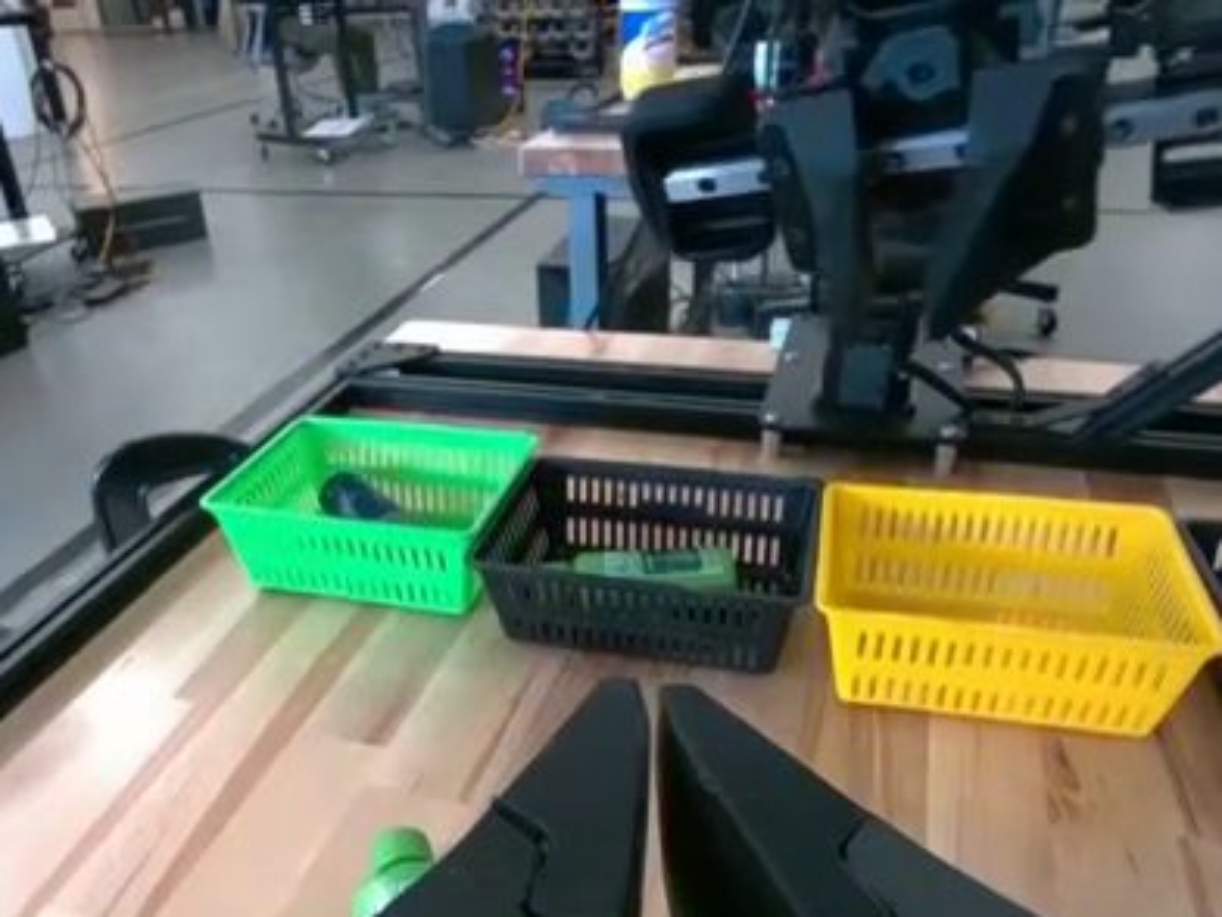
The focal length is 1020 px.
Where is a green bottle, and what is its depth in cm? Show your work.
Location: (406, 840)
Edges: (353, 903), (423, 832)
Span in the image = √((423 - 353)² + (903 - 832)²) = 100 px
Real span ≈ 3.5 cm
Distance = focal length × real span / span in the image = 1020 × 3.5 / 100 = 35.7 cm
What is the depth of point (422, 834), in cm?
38.1
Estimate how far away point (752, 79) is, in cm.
31.9
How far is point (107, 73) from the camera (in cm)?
574.3
